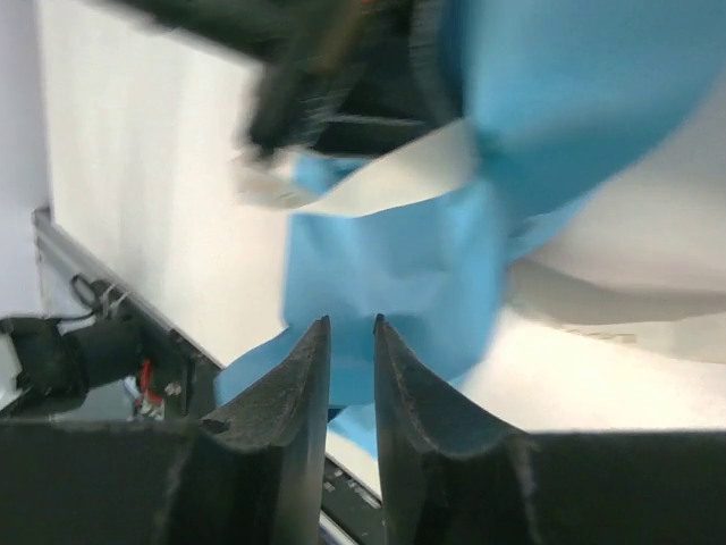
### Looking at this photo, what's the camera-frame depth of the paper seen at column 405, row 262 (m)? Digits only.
0.245

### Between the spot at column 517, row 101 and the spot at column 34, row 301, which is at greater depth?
spot at column 34, row 301

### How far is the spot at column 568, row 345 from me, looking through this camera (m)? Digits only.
0.221

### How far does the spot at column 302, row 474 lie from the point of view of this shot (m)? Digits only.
0.068

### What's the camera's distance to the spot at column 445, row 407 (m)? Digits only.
0.083

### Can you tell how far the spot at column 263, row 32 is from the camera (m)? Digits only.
0.148

